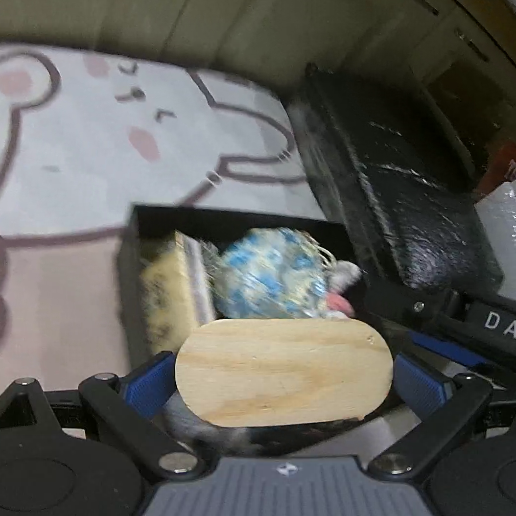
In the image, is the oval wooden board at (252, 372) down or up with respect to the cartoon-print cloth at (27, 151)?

down

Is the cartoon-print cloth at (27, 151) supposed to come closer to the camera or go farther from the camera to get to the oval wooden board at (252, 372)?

closer

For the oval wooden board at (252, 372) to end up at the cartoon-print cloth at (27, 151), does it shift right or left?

left

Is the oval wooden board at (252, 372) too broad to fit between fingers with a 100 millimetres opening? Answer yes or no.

no

